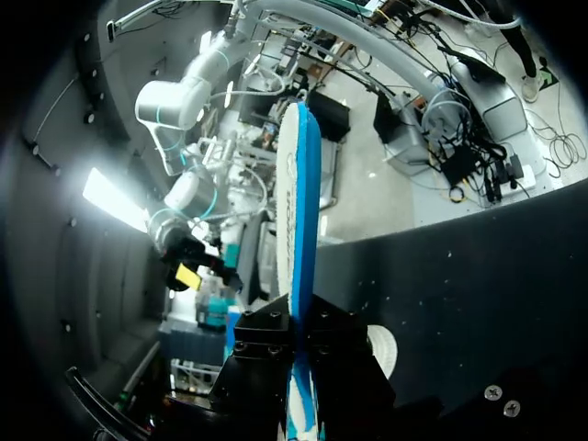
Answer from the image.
Input: Along the viewing direction, how far away is the insole @ (299, 211)?
Output: about 0.08m
Input: Please compare the spot at pixel (237, 357) and the spot at pixel (142, 294) and say which is nearer to the camera.
Output: the spot at pixel (237, 357)
Input: Which is farther out, the spot at pixel (447, 282) or the spot at pixel (316, 280)?
Output: the spot at pixel (316, 280)
